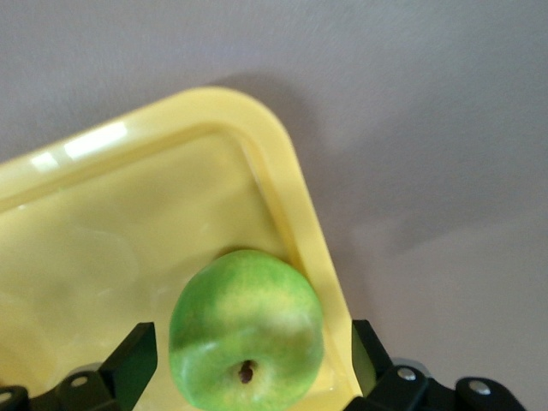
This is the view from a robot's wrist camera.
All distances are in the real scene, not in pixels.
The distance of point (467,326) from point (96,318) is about 25 cm.
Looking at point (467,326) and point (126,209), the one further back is point (467,326).
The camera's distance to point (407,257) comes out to 21 cm.
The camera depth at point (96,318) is 20 cm.
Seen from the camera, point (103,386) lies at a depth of 10 cm.
